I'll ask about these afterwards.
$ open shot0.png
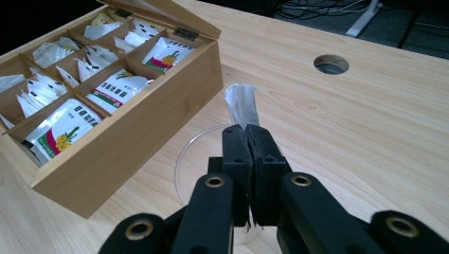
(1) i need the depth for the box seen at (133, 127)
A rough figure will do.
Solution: Somewhere near 23 centimetres.
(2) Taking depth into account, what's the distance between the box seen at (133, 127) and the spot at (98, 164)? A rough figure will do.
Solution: I'd say 5 centimetres.
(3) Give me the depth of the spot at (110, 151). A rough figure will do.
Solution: I'd say 22 centimetres.
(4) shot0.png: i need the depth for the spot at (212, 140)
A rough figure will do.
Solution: Around 27 centimetres.
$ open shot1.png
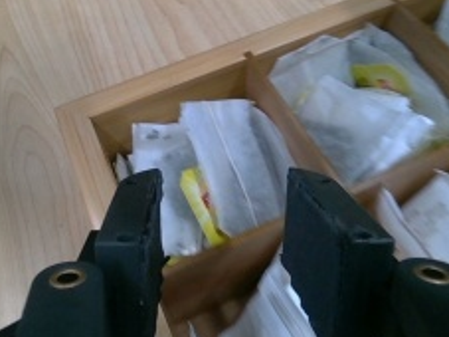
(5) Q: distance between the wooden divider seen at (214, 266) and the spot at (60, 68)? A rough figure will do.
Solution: Just about 20 centimetres.
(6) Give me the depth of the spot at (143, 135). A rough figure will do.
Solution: 16 centimetres from the camera.
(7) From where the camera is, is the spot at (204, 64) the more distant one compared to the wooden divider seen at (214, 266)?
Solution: yes
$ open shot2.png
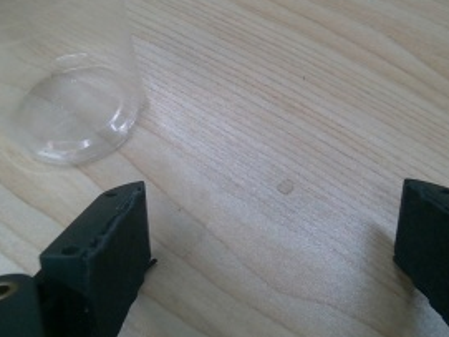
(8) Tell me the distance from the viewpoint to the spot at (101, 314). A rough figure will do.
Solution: About 7 centimetres.
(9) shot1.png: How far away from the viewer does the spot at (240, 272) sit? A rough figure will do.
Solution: Looks like 15 centimetres.
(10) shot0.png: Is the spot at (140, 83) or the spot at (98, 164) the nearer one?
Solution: The spot at (98, 164) is closer to the camera.
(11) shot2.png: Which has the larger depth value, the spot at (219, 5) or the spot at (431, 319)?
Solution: The spot at (219, 5), I'd say.
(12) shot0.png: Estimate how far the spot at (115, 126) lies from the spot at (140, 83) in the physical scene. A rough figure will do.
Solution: They're about 6 centimetres apart.
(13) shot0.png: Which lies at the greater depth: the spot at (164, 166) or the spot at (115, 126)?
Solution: The spot at (164, 166).
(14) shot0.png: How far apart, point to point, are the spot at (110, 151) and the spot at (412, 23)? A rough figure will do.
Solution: Straight line: 155 centimetres.
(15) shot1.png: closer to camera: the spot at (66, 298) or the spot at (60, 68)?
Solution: The spot at (66, 298) is in front.
